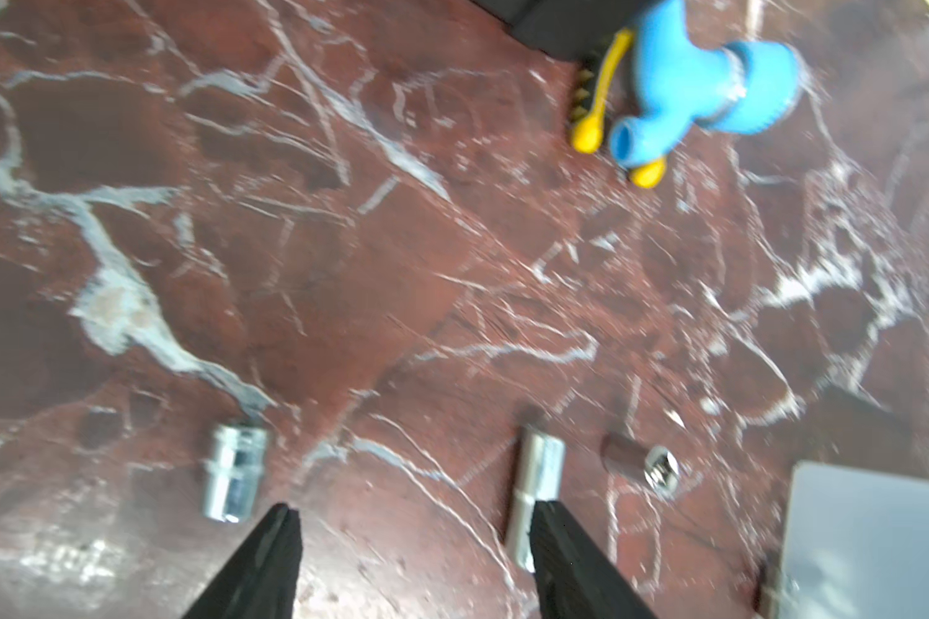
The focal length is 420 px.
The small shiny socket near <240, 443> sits 128 millimetres from the camera.
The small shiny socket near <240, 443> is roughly 16 millimetres across.
